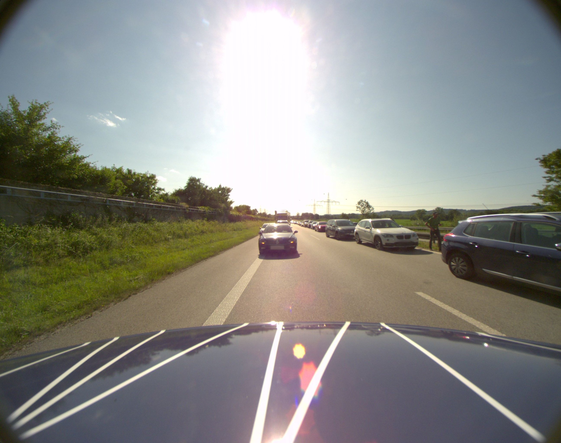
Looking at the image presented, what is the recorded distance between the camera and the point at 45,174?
771 cm

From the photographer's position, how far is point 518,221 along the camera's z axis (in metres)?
4.60

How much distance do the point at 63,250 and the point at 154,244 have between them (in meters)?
4.19

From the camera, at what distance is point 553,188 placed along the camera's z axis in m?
17.7

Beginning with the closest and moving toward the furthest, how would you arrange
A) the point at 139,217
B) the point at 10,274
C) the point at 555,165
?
the point at 10,274 < the point at 139,217 < the point at 555,165

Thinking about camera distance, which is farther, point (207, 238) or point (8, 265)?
point (207, 238)

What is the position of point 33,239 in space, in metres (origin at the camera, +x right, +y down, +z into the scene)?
(-7.72, 0.50, 6.13)

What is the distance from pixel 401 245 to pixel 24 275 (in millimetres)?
12792

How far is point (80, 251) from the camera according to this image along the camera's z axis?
6.94 metres

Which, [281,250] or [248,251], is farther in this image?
[248,251]

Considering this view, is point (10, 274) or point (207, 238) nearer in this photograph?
point (10, 274)

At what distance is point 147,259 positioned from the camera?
866cm

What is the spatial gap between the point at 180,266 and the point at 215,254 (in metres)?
2.80

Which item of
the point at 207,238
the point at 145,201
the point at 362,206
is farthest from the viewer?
the point at 362,206

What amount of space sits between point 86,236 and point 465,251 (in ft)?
41.1

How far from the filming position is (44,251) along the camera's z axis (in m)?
6.06

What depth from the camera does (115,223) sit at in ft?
32.1

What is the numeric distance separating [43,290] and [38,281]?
0.39m

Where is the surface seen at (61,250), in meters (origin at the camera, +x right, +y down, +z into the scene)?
(-7.36, 0.89, 6.58)

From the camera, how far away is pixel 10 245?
553 centimetres

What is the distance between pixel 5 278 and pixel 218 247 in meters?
7.90

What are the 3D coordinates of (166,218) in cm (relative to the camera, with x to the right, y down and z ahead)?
(-848, -37, 1456)

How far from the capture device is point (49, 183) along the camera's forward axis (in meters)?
8.01
